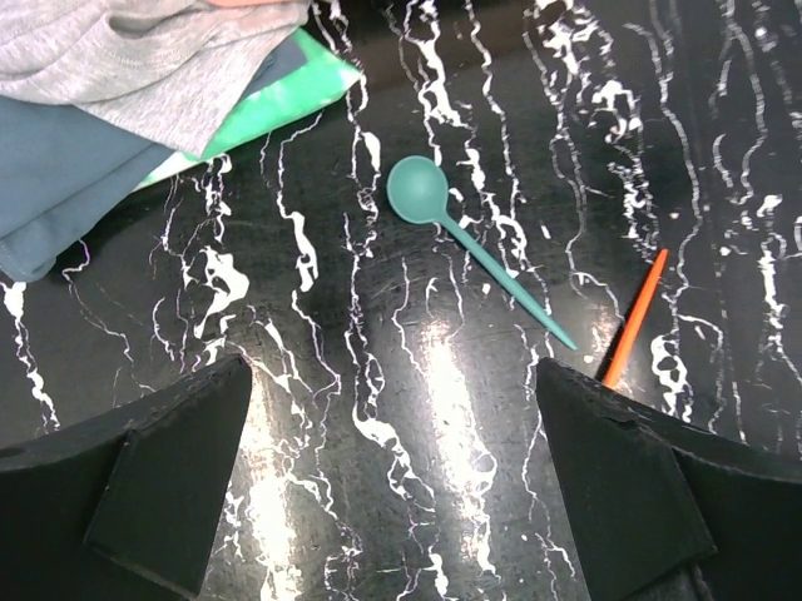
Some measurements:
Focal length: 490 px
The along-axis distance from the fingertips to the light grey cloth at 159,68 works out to 18 centimeters.
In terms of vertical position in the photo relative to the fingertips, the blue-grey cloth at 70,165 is further up.
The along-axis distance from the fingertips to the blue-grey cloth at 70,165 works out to 15 centimeters.
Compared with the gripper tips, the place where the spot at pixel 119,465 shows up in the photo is lower.
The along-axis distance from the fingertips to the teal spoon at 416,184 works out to 19 centimeters.
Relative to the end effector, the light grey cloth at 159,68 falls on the left.
